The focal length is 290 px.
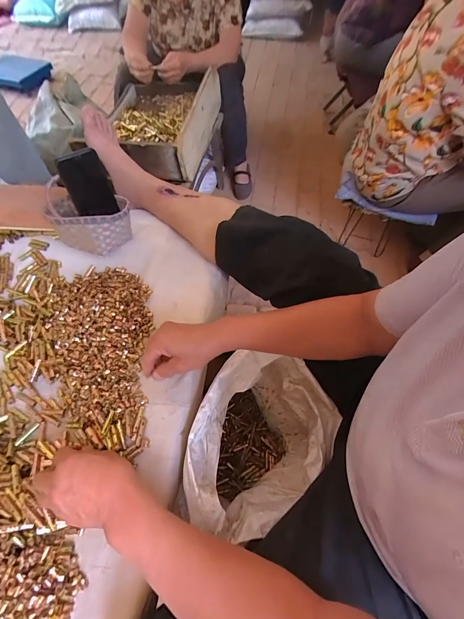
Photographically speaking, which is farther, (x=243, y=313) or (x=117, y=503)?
(x=243, y=313)

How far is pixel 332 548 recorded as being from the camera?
1.259 ft

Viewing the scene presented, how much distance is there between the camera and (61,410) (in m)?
0.479

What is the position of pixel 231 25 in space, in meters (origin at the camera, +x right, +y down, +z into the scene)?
(-0.001, -1.075, 1.115)

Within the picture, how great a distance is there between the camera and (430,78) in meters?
0.822

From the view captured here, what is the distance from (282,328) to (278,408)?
0.369 metres

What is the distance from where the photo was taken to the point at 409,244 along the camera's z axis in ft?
4.396

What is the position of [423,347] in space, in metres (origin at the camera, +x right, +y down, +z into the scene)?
(0.197, 0.039, 0.303)

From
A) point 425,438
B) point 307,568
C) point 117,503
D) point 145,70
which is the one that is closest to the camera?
point 425,438

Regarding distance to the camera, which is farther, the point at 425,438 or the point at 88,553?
the point at 88,553

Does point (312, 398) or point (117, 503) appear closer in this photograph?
point (117, 503)

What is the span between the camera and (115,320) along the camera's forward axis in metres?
0.535

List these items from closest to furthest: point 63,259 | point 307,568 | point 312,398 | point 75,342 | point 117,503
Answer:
point 117,503
point 307,568
point 75,342
point 312,398
point 63,259

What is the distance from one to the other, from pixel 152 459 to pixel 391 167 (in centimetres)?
109.5

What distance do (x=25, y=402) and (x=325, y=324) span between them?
50.9 cm

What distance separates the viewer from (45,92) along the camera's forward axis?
1.233m

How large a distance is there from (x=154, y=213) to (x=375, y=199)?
829 mm

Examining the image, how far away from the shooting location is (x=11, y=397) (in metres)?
0.502

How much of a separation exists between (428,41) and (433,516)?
1.181 m

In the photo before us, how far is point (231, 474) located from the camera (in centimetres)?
72.5

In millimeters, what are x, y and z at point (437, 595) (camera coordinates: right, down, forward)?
(158, 220, 227)

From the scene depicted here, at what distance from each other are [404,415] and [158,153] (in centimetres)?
90.4

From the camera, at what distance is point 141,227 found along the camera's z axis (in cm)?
66.9
